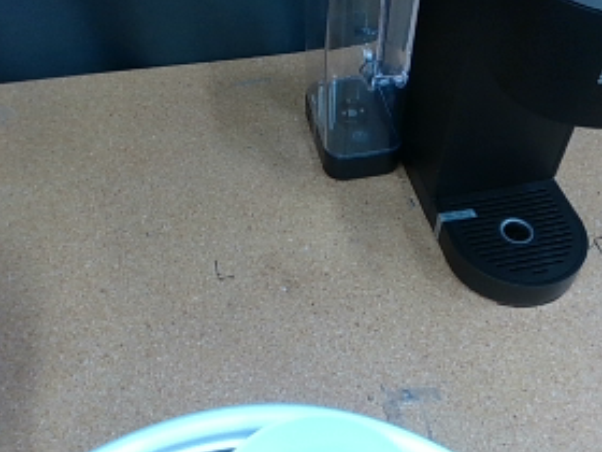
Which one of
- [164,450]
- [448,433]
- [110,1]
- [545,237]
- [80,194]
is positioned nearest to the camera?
[164,450]

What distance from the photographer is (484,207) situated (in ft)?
1.906

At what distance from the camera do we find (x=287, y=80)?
29.30 inches

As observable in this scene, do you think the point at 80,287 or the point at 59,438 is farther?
the point at 80,287

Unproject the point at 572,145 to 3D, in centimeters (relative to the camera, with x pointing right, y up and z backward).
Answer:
(28.1, 8.3, -67.5)

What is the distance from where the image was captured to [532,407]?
1.609ft

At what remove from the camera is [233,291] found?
22.02 inches

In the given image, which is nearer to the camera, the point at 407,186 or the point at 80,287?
the point at 80,287

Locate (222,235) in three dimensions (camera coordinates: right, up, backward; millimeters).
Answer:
(-71, -9, -599)

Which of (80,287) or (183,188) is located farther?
(183,188)

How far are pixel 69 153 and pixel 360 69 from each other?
0.310 metres

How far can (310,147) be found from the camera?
674 mm

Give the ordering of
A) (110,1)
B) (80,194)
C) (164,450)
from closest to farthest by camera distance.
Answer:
(164,450)
(80,194)
(110,1)

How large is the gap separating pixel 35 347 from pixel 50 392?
0.044m

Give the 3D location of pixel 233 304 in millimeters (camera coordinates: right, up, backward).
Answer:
(-56, -65, -551)

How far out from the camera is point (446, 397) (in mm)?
496

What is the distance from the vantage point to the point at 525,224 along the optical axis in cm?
56.8

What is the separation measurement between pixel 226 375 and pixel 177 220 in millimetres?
167

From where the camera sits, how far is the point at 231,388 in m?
0.502

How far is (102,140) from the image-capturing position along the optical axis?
680 millimetres

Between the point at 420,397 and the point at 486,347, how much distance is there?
7.2cm

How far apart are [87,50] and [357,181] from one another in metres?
0.349

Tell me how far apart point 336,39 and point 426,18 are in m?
0.073
